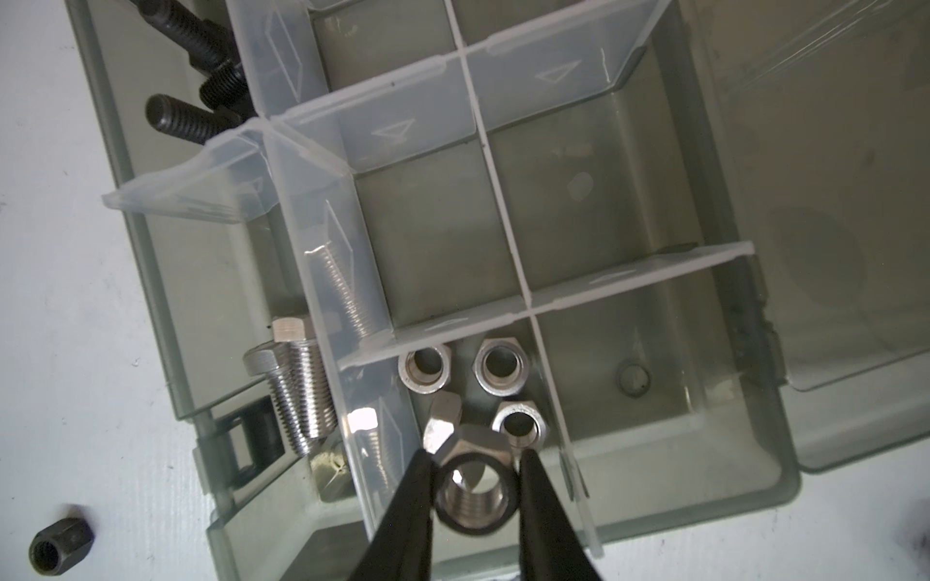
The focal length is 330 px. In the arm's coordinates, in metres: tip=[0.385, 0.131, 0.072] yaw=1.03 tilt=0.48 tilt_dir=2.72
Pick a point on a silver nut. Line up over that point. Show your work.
Silver nut: pixel (505, 349)
Spot straight below the gripper: (481, 397)
Error right in the picture ≈ 0.011 m
Error up in the picture ≈ 0.022 m
Picture right, in the arm's axes = (cos(yaw), sin(yaw)) = (cos(1.03), sin(1.03)) = (0.515, 0.857)
Picture up, in the arm's axes = (-sin(yaw), cos(yaw)) = (-0.857, 0.515)
Move = error right × picture right + error up × picture up = 0.011 × (0.515, 0.857) + 0.022 × (-0.857, 0.515) = (-0.013, 0.021) m
New position = tip + move = (0.385, 0.131) + (-0.013, 0.021) = (0.372, 0.152) m
Length of the move = √((-0.013)² + 0.021²) = 0.025 m
Lined up before moving (within 0.02 m)? 0.025 ≥ 0.02, so no
